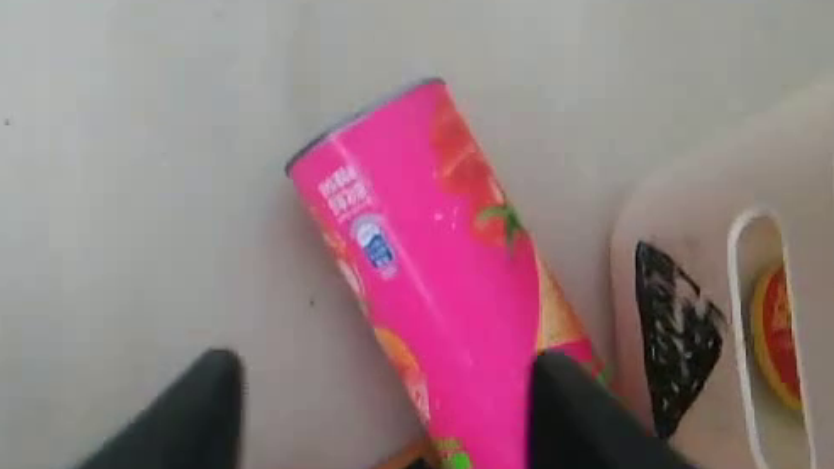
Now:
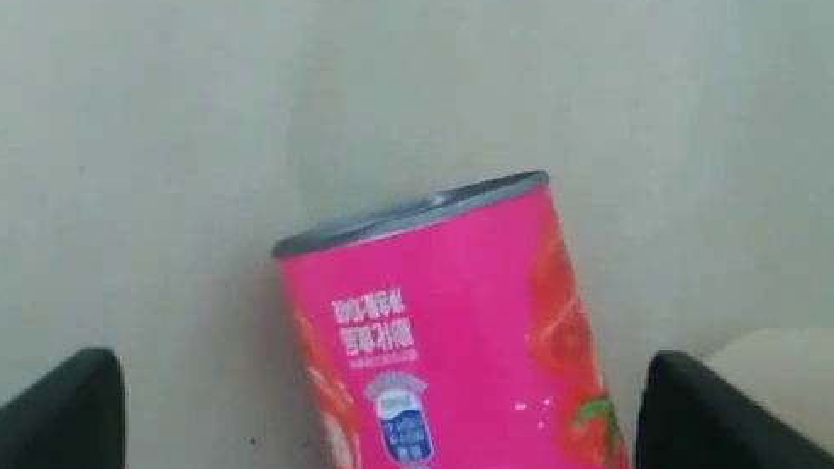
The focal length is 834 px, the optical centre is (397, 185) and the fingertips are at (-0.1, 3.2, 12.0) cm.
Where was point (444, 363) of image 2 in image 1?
[387, 201]
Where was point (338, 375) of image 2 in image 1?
[334, 230]
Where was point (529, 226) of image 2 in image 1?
[424, 108]
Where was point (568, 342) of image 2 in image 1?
[466, 175]
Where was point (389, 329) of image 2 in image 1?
[352, 191]
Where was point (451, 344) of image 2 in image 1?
[388, 188]
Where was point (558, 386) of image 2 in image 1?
[461, 200]
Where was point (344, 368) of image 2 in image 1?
[336, 224]
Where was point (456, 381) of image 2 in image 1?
[396, 209]
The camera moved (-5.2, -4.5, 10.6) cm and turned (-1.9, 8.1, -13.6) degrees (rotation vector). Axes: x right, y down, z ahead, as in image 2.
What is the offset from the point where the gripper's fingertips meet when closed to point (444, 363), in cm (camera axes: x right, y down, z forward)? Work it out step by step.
Same point in image 1: (387, 201)
Lens distortion: small
Corrected for the turn = (387, 201) rotated by (1.9, -8.1, 13.6) degrees = (269, 157)
Disparity in y = 157 - 363 = -206 px
Pixels from centre = 157 - 185 = -28 px
Depth = (focal length * move down - pixels from centre * move ahead) / disparity = (834 * (-4.5) - (-28) * 10.6) / (-206) = (-3753 - (-296.8)) / (-206) = -3456.2 / (-206) = 16.8 cm
Right of the camera = (x - centre x) * depth / focal length = (444 - 397) * 16.8 / 834 = 0.9 cm
Down from the camera = (y - centre y) * depth / focal length = (363 - 185) * 16.8 / 834 = 3.6 cm
From the fingertips = (right, down, depth) - fingertips = (0.9, 3.6, 16.8) - (-0.1, 3.2, 12.0) = (1.0, 0.4, 4.8) cm
Between the fingers? no
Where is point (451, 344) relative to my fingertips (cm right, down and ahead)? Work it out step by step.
Same point in image 1: (388, 188)
Lens distortion: small
Corrected for the turn = (388, 188) rotated by (1.9, -8.1, 13.6) degrees = (273, 144)
Disparity in y = 144 - 344 = -200 px
Pixels from centre = 144 - 185 = -41 px
Depth = (focal length * move down - pixels from centre * move ahead) / disparity = (834 * (-4.5) - (-41) * 10.6) / (-200) = (-3753 - (-434.6)) / (-200) = -3318.4 / (-200) = 16.6 cm
Right of the camera = (x - centre x) * depth / focal length = (451 - 397) * 16.6 / 834 = 1.1 cm
Down from the camera = (y - centre y) * depth / focal length = (344 - 185) * 16.6 / 834 = 3.2 cm
From the fingertips = (right, down, depth) - fingertips = (1.1, 3.2, 16.6) - (-0.1, 3.2, 12.0) = (1.2, 0.0, 4.6) cm
Between the fingers? no
